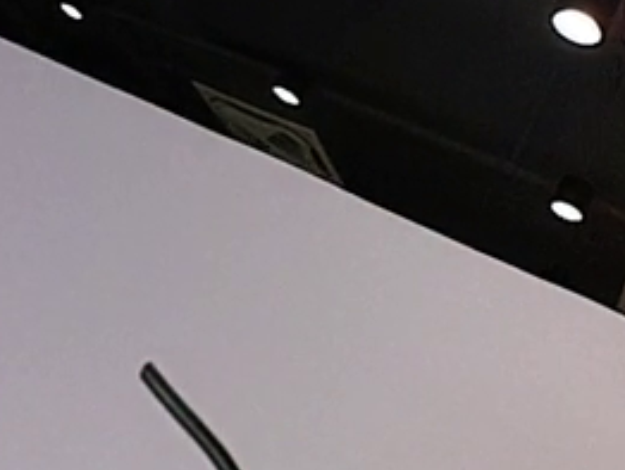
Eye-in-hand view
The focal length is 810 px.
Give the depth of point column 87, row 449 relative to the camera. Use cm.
64.4
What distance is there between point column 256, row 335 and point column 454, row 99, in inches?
143.7
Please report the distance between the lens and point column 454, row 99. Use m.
4.120
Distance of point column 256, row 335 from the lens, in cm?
63.9
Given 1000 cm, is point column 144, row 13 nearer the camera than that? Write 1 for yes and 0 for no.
1
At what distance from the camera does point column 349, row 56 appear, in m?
4.287
